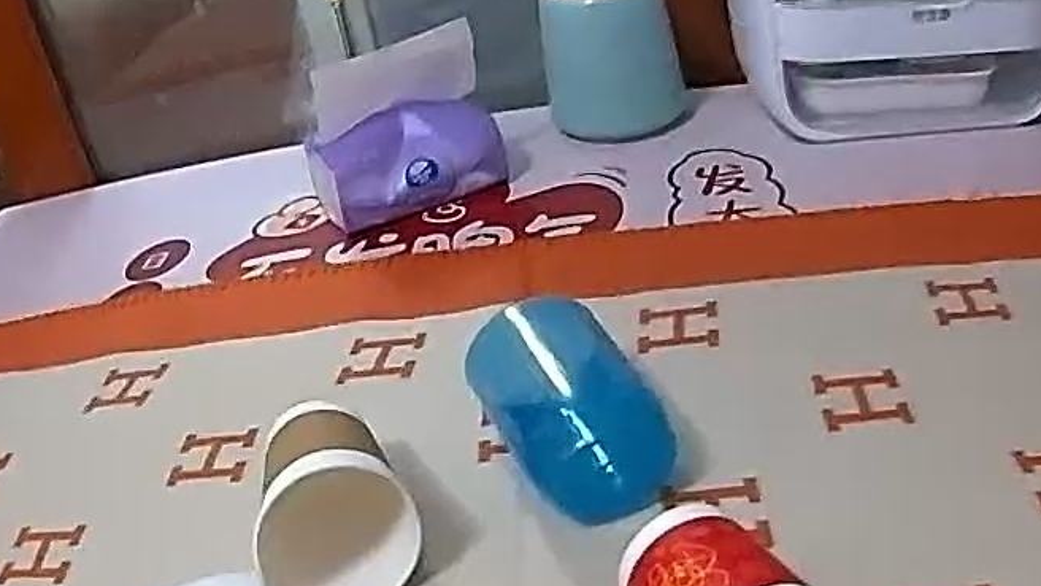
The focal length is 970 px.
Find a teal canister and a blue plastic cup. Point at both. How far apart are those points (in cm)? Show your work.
Teal canister: pixel (613, 48), depth ≈ 69.3 cm
Blue plastic cup: pixel (573, 429), depth ≈ 41.1 cm
Difference in the image plane ≈ 30.5 cm
Depth difference = 69.3 - 41.1 = 28.2 cm
Distance = √(difference in the image plane² + depth difference²) = √(30.5² + 28.2²) = 41.5 cm
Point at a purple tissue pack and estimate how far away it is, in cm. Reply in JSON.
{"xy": [407, 151], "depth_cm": 69.6}
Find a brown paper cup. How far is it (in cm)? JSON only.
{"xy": [335, 508], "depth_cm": 41.0}
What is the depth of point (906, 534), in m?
0.372
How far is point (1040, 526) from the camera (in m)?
0.351
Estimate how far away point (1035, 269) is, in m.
0.487
